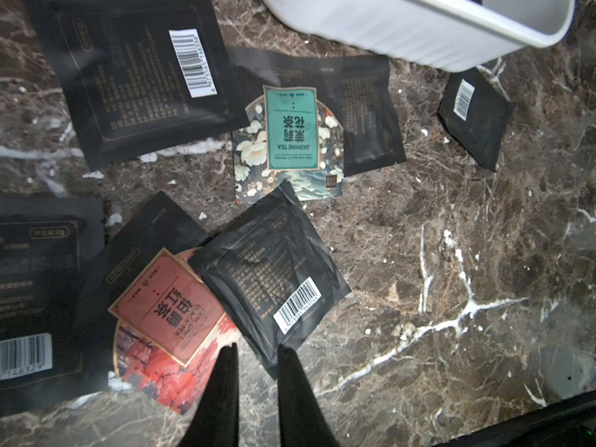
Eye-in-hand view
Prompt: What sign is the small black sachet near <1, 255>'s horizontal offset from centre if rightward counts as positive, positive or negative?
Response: Negative

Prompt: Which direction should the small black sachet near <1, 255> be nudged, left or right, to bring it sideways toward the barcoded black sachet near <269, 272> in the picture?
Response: Right

